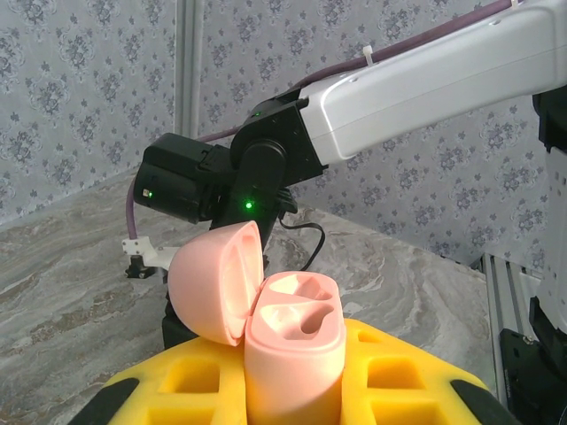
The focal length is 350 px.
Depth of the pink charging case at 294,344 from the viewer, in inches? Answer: About 2.2 inches
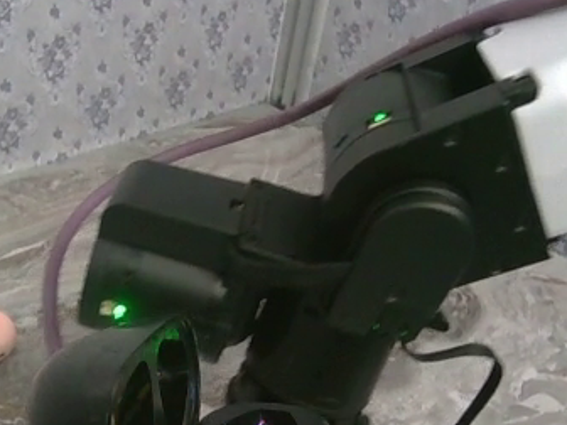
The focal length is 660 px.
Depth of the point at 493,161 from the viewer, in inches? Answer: About 7.8 inches
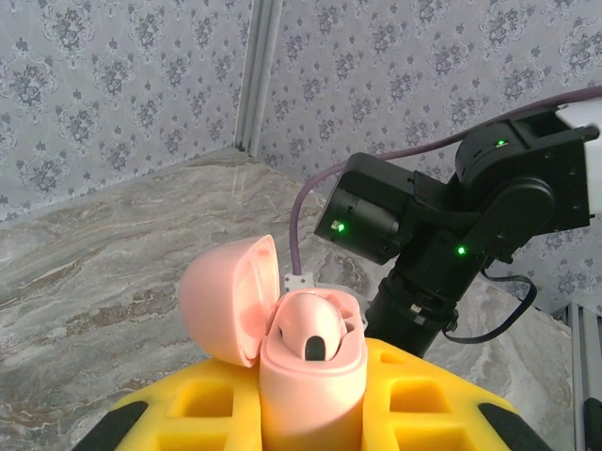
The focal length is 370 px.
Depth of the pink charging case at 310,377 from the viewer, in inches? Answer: About 2.2 inches
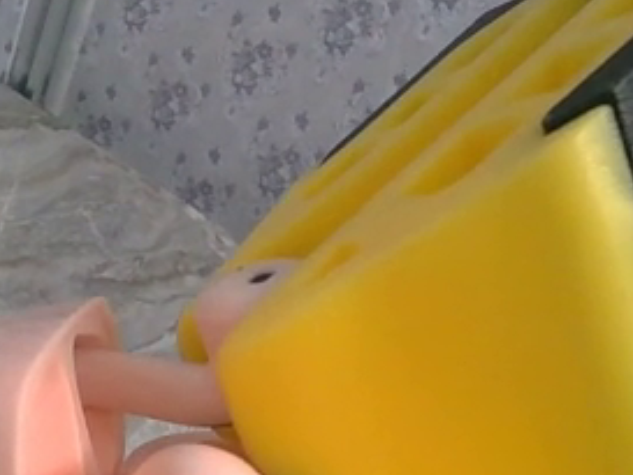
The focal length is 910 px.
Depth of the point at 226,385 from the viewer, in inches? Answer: About 2.6 inches
